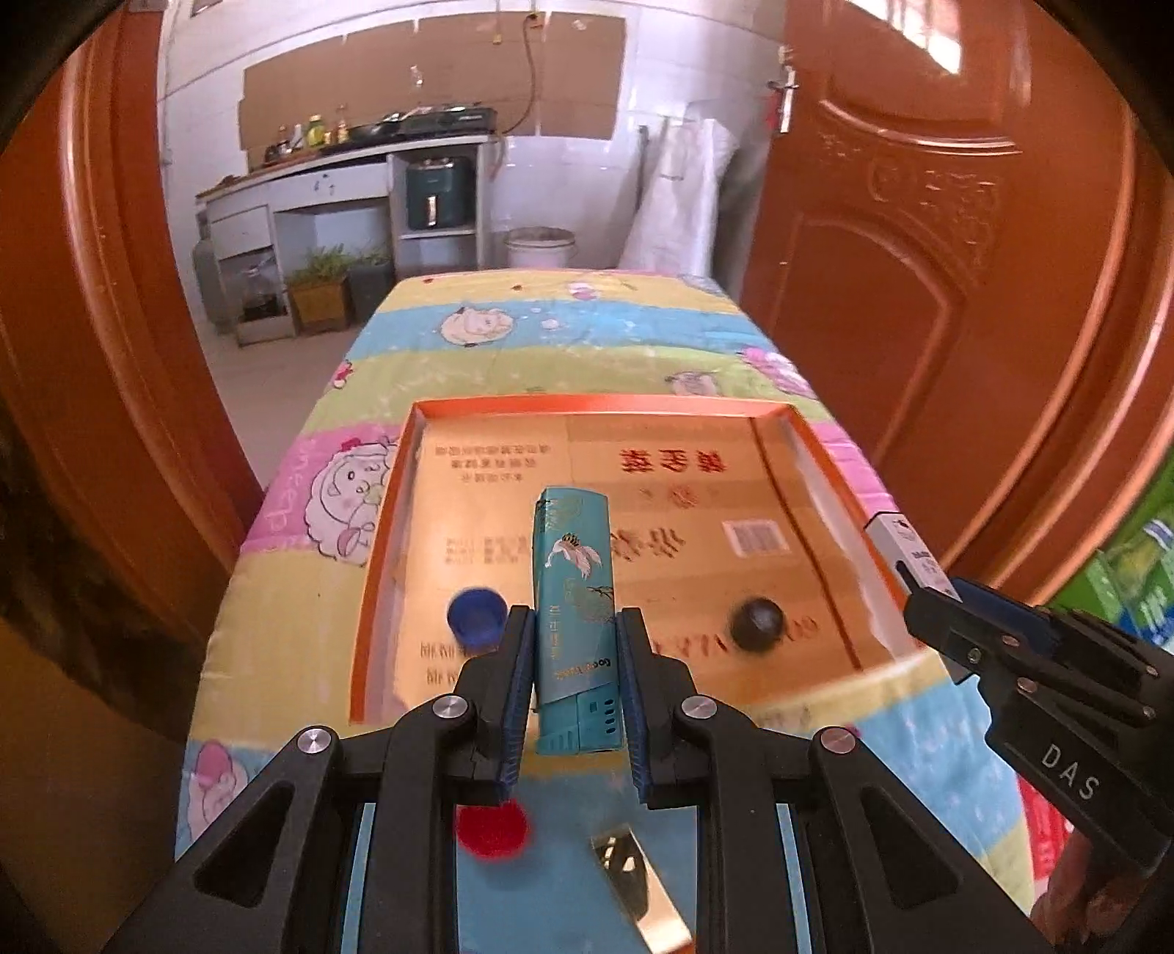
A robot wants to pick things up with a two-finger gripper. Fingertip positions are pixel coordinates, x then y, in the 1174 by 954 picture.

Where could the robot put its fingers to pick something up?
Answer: [[720, 600], [790, 656]]

